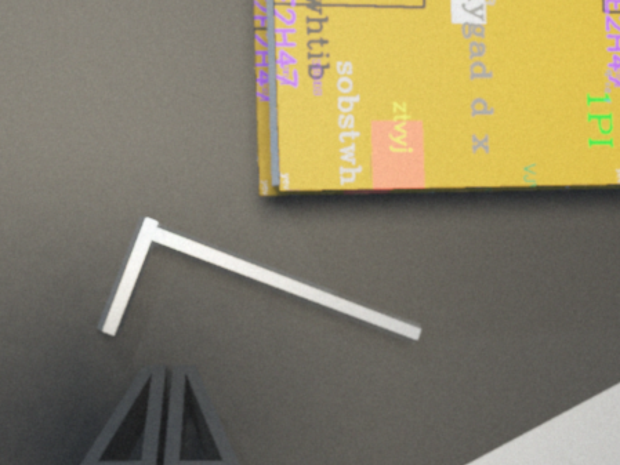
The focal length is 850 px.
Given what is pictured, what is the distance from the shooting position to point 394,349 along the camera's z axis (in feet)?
0.468

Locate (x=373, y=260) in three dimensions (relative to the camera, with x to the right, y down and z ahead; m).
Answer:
(0.011, 0.005, 0.142)

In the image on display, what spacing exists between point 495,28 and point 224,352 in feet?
0.215

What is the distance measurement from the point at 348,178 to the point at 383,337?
32mm

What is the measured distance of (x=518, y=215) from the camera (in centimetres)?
14.9

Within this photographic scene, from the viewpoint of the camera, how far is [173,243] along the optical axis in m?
0.130

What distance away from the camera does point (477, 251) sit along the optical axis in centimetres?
14.7

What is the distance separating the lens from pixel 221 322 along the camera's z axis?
5.32 inches

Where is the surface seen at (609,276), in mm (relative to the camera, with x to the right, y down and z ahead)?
(53, 8, 153)

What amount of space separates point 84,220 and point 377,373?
0.177ft

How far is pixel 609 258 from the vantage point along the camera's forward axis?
6.03 inches

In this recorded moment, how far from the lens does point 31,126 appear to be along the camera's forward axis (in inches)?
5.03

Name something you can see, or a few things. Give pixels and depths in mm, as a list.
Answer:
- hex key [242,271]: 133 mm

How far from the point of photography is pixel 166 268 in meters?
0.133
